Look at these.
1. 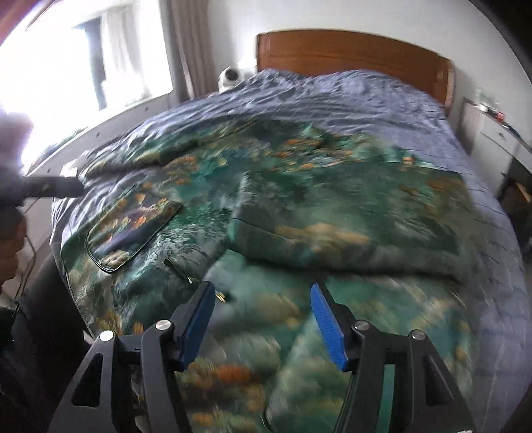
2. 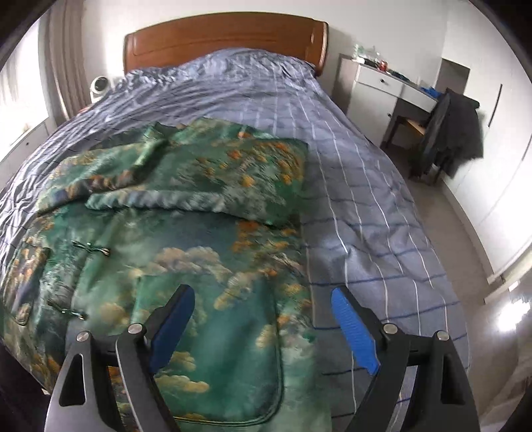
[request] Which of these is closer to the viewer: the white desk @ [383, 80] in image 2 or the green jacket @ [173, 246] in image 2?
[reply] The green jacket
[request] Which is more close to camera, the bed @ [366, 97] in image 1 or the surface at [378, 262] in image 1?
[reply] The surface at [378, 262] in image 1
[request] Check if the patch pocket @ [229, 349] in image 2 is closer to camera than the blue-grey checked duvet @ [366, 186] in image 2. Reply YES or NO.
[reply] YES
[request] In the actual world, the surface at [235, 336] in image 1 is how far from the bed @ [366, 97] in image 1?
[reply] 1436mm
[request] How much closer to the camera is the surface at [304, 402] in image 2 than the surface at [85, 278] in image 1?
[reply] 86mm
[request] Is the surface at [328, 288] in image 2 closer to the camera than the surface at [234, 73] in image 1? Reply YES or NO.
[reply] YES
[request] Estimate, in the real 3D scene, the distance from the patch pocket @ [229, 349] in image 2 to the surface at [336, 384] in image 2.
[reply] 108mm
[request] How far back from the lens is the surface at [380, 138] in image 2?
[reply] 1533mm
